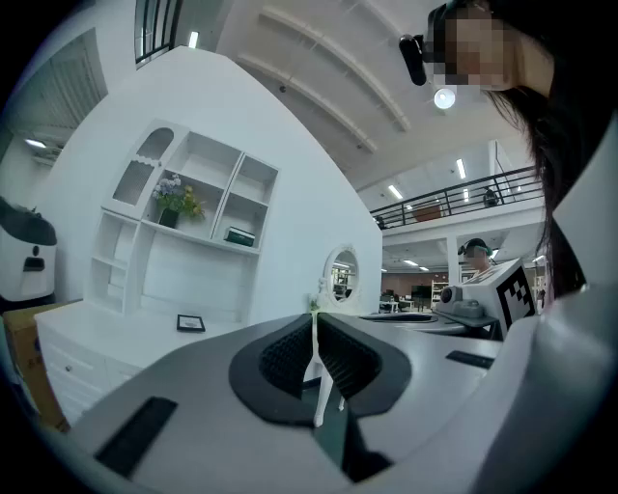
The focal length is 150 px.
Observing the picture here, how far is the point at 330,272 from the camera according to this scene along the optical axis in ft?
4.757

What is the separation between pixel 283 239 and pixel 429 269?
8.059m

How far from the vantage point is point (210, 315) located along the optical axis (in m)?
0.810

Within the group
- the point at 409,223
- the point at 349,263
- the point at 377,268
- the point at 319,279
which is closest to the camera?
the point at 319,279

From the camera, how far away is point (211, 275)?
0.862m

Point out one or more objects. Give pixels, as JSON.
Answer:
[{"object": "flower pot", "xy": [172, 203]}]

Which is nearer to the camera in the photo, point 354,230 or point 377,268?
point 354,230

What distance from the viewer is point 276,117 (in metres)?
1.347

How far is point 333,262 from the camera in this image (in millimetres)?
1508

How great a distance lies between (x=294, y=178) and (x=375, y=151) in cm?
545.5

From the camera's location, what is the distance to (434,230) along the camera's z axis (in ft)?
10.756

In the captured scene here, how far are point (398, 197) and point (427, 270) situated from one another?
4132 millimetres

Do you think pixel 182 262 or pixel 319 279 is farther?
pixel 319 279

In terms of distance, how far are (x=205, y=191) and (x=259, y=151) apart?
0.663 meters

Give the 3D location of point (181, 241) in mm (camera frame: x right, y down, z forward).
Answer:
(-848, -17, 769)

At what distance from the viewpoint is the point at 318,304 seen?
123.1 centimetres

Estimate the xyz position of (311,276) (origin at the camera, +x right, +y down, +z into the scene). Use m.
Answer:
(0.007, 0.306, 1.359)

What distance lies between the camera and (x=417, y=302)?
6.450 m
